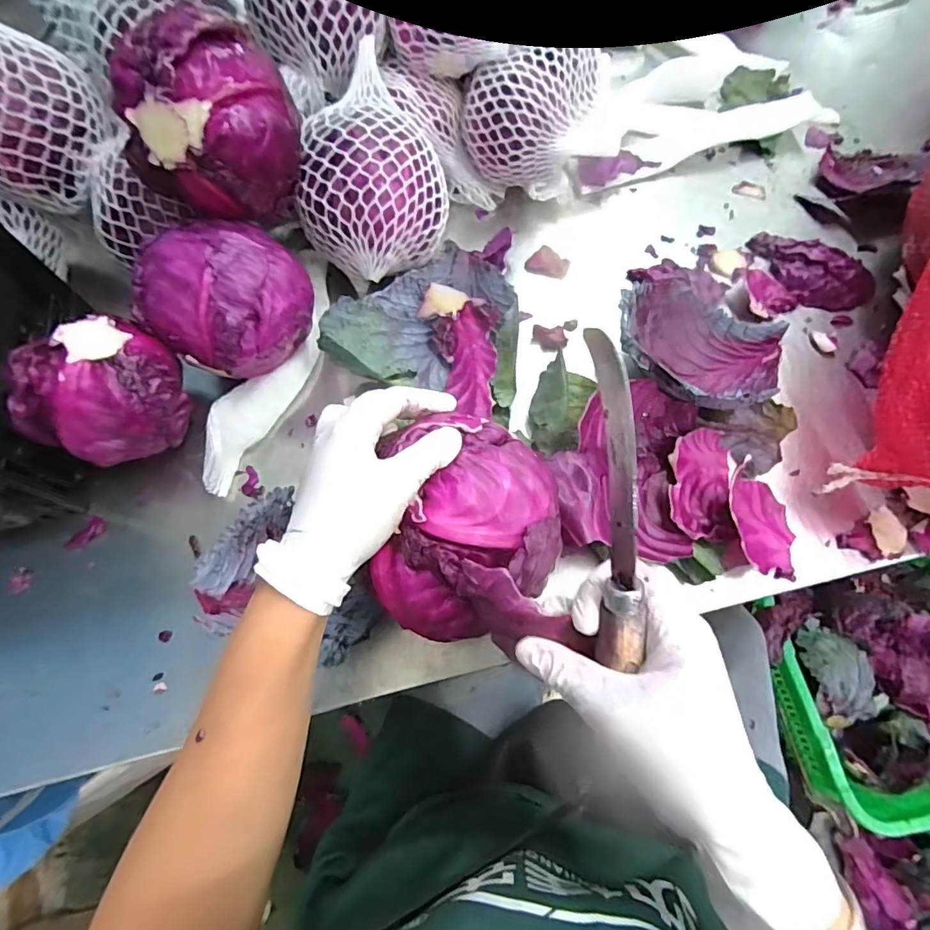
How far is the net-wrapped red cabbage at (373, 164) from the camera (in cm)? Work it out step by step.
Edge pixels: (373, 36), (359, 293)
True size ≈ 23.4 cm
Apparent size = sqrt((373 - 359)^2 + (293 - 36)^2) = 257 px
Focal length ≈ 500 px
Depth = focal length * true size / apparent size = 500 * 23.4 / 257 = 45.5 cm
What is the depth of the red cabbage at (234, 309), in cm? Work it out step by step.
Edge pixels: (133, 300), (314, 300)
True size ≈ 14.7 cm
Apparent size = 314 - 133 = 181 px
Depth = focal length * true size / apparent size = 500 * 14.7 / 181 = 40.6 cm
